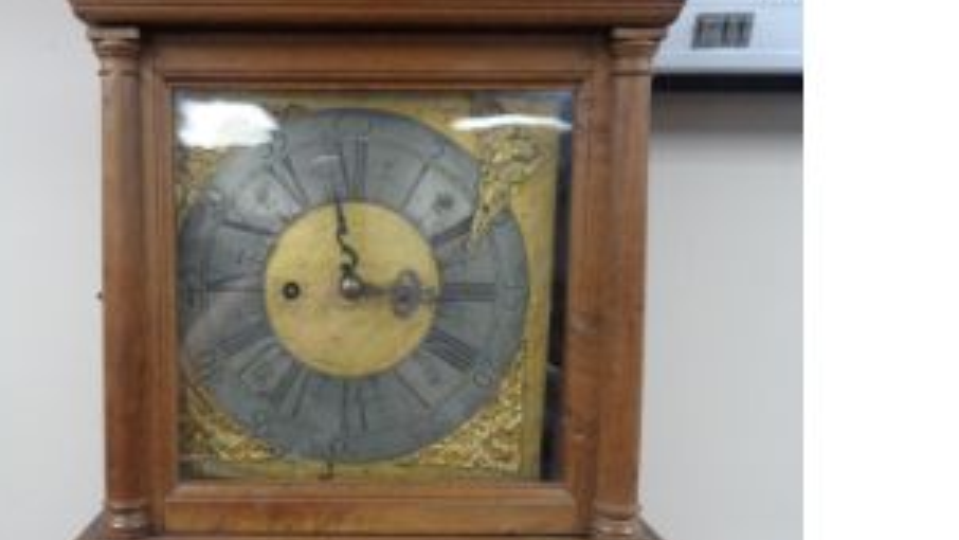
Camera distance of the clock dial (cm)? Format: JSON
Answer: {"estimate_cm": 85.9}
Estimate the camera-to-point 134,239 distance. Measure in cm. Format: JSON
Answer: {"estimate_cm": 84.0}
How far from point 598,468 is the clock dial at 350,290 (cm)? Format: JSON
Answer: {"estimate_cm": 24.6}
